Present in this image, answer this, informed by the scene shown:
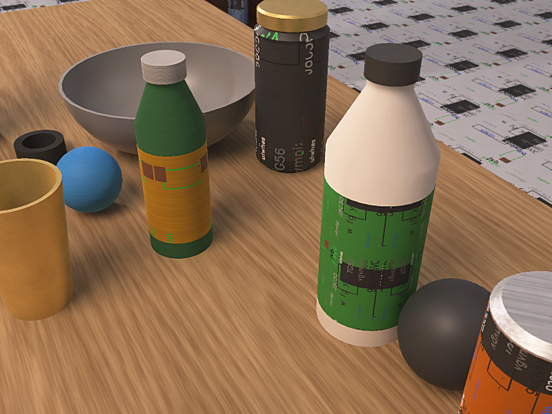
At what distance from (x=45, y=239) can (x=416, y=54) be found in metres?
0.252

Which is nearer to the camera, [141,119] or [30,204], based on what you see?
[30,204]

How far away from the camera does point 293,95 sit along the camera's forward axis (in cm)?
53.3

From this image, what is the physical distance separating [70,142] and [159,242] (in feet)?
0.734

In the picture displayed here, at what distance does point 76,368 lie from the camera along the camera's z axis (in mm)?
387

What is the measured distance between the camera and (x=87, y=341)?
1.331 feet

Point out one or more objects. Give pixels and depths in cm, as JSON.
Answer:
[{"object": "bottle", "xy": [173, 159], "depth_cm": 42.7}, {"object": "jar", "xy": [290, 83], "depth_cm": 52.7}, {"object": "bowl", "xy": [125, 84], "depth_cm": 68.1}]

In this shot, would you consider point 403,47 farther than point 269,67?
No

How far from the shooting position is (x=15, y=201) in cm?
42.2

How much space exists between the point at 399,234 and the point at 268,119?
237 millimetres

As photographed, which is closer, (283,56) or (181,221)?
(181,221)

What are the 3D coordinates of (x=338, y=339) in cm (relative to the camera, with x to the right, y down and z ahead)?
(4.2, 8.9, 40.8)

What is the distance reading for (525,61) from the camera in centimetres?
251.1

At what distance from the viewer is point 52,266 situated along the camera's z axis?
15.87 inches

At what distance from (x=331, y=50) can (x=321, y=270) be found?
7.642 ft

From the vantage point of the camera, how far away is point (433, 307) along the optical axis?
13.67 inches

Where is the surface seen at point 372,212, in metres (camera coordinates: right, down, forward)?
(0.054, 0.003, 0.342)

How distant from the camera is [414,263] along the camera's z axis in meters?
0.374
